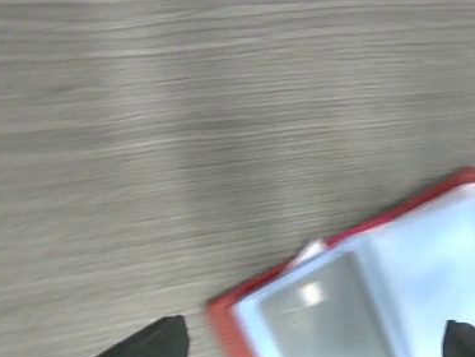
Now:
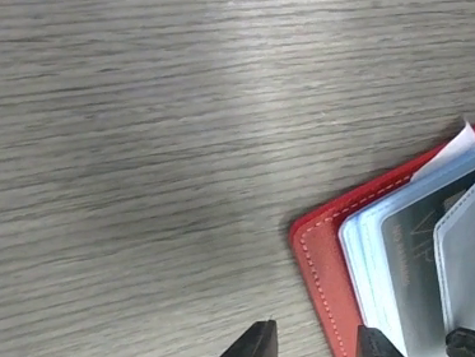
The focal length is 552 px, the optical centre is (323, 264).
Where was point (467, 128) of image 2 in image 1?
[316, 241]
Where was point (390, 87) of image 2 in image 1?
[260, 219]
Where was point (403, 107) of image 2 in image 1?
[271, 231]
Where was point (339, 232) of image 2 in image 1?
[238, 311]
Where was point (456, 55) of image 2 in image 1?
[301, 200]
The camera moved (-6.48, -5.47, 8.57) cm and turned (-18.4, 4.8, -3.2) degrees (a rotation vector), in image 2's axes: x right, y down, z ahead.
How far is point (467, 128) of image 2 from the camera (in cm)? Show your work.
Same point in image 1: (316, 241)
Lens distortion: small
Without the rotation = (316, 241) rotated by (18.4, -4.8, 3.2) degrees = (274, 52)
Shift in x = 274 - 467 = -193 px
Pixels from centre = 274 - 323 = -49 px
Depth = (focal length · move right - pixels from centre · move ahead) / shift = (552 · (-6.48) - (-49) · 8.57) / (-193) = (-3576.96 - (-419.93)) / (-193) = -3157.03 / (-193) = 16.4 cm
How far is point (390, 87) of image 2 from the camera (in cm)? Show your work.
Same point in image 1: (260, 219)
Lens distortion: small
Without the rotation = (260, 219) rotated by (18.4, -4.8, 3.2) degrees = (213, 22)
Shift in x = 213 - 390 = -177 px
Pixels from centre = 213 - 323 = -110 px
Depth = (focal length · move right - pixels from centre · move ahead) / shift = (552 · (-6.48) - (-110) · 8.57) / (-177) = (-3576.96 - (-942.7)) / (-177) = -2634.26 / (-177) = 14.9 cm
